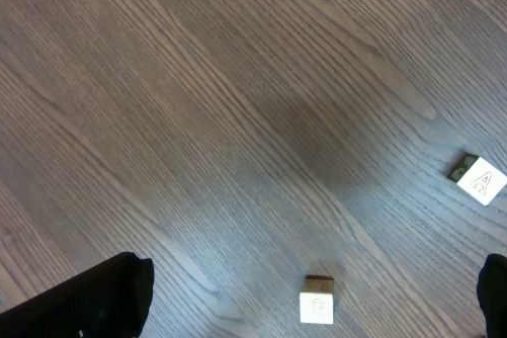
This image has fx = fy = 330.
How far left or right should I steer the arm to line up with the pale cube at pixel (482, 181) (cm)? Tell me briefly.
For the pale cube at pixel (482, 181): 15.1 cm to the right.

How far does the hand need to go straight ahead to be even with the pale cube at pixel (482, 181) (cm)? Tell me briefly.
16.6 cm more.

